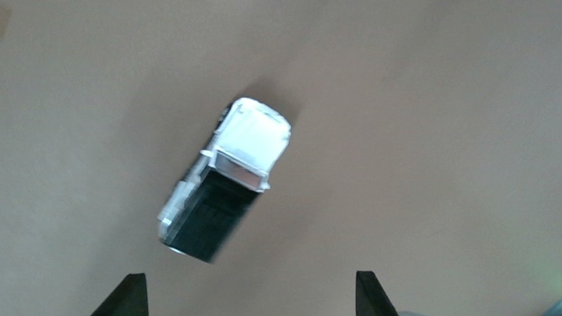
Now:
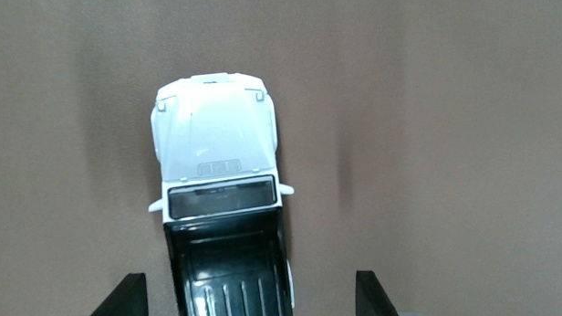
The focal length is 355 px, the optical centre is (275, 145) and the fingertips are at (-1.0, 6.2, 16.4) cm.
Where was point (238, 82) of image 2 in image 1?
[280, 124]
